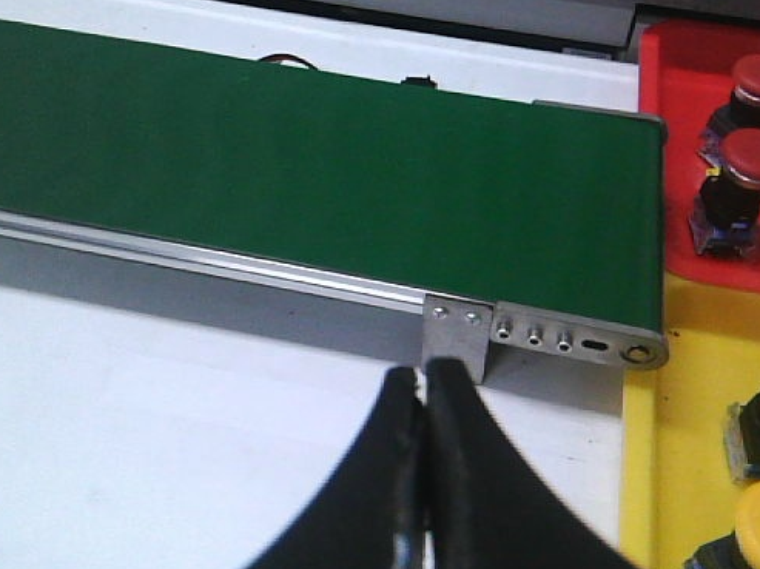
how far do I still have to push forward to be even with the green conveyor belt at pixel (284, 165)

Approximately 296 mm

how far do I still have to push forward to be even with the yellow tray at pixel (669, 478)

Approximately 203 mm

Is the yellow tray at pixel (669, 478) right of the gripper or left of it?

Right

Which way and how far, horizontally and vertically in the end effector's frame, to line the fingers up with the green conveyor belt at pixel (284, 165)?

Left 77 mm, down 48 mm

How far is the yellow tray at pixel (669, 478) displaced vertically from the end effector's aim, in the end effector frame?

Down 176 mm

